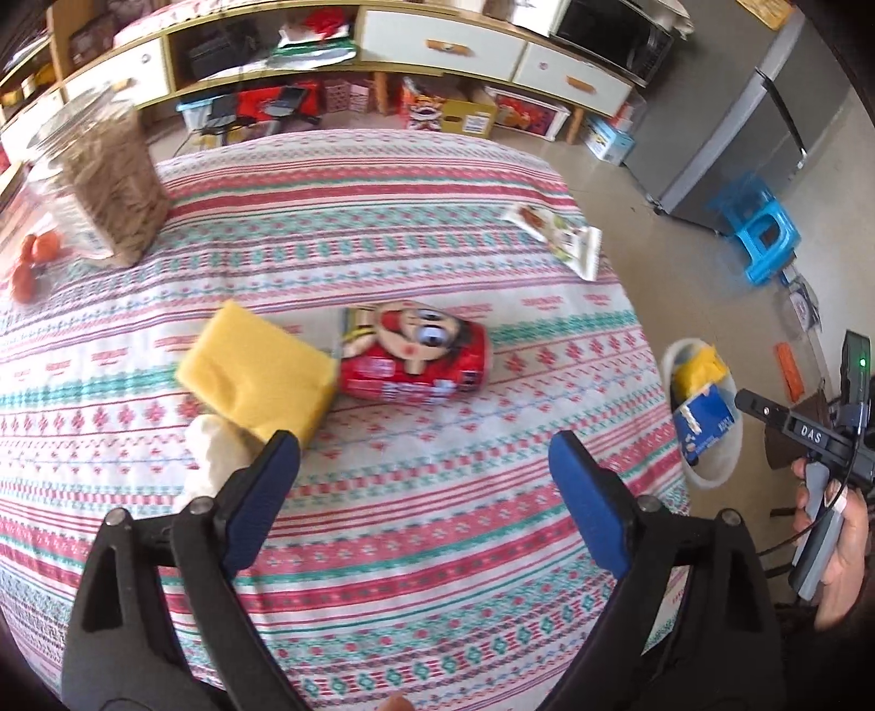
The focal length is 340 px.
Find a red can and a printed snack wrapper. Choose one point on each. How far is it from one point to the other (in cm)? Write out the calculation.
Red can: at (405, 351), depth ≈ 17.5 cm
Printed snack wrapper: at (575, 248), depth ≈ 27.7 cm
Offset across the image ≈ 17.5 cm
Depth offset = 27.7 - 17.5 = 10.2 cm
Total distance = √(offset across the image² + depth offset²) = √(17.5² + 10.2²) = 20.3 cm
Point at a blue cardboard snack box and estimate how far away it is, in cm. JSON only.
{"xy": [703, 418], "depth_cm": 25.9}
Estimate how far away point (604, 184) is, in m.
1.006
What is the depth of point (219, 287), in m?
0.209
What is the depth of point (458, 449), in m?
0.202
